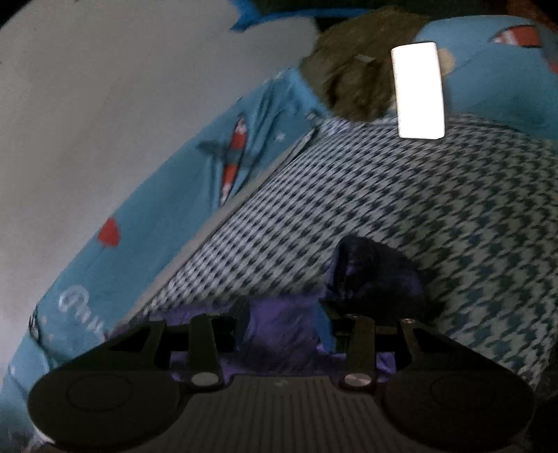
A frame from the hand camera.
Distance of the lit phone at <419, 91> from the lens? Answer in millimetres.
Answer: In this image, the depth of the lit phone at <419, 91> is roughly 303 millimetres.
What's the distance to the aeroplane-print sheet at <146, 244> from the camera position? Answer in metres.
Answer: The camera sees the aeroplane-print sheet at <146, 244> at a depth of 0.477 metres.
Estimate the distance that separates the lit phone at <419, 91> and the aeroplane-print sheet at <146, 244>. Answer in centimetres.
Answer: Measured point to point, the lit phone at <419, 91> and the aeroplane-print sheet at <146, 244> are 55.9 centimetres apart.
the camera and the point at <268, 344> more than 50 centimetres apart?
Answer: No.
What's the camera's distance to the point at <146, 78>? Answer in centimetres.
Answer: The z-distance from the camera to the point at <146, 78> is 48.2 centimetres.
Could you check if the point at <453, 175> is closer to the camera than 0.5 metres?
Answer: Yes.
